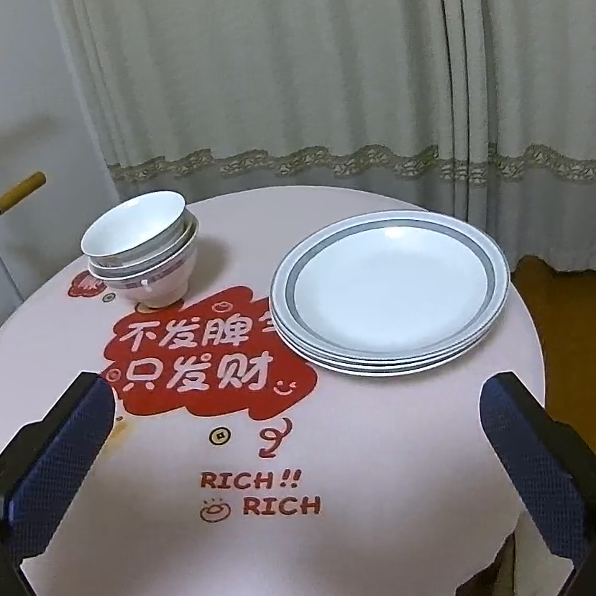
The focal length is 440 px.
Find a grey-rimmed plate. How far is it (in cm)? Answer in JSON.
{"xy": [393, 285], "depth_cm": 37.2}
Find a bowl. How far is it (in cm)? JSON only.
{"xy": [129, 231], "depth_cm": 46.2}
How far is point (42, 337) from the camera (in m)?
0.431
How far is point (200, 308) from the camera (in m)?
0.429
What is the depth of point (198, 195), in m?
1.665
